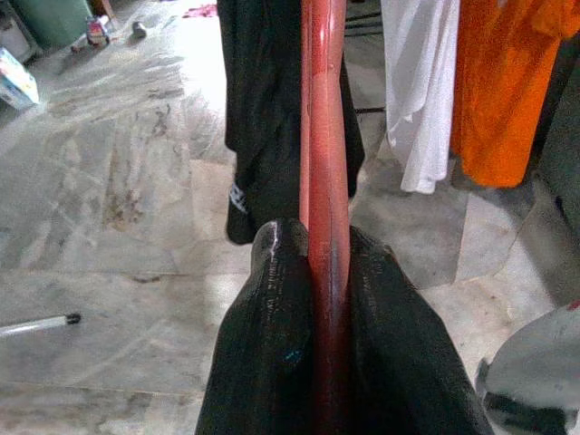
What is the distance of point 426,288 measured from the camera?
0.904 meters

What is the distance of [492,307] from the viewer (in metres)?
0.864

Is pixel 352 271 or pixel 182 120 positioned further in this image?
pixel 182 120

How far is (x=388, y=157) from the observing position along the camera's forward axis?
1224mm

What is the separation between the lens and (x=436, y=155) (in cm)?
90.4

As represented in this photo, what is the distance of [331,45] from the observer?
10.4cm

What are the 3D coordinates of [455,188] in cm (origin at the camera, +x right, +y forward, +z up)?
(48.4, 110.4, 8.2)

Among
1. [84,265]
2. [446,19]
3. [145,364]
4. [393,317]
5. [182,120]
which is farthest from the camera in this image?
[182,120]

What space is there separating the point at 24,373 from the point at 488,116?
4.089 feet

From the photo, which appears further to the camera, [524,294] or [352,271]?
[524,294]

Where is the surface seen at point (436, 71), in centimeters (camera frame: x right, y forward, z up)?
(29.0, 74.7, 29.2)

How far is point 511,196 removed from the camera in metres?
1.069

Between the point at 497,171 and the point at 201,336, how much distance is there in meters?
0.825

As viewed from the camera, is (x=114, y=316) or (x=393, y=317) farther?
(x=114, y=316)

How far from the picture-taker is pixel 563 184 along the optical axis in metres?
0.996

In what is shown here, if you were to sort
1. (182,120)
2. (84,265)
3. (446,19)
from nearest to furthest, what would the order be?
(446,19) < (84,265) < (182,120)

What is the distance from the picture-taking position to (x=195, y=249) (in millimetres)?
1041

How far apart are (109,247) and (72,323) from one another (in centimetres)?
23.2

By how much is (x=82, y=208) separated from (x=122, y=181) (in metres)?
0.155

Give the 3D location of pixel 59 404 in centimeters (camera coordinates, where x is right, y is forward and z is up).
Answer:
(-52.6, 83.2, -42.7)

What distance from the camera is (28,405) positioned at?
84.1 centimetres

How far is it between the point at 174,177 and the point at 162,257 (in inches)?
13.40
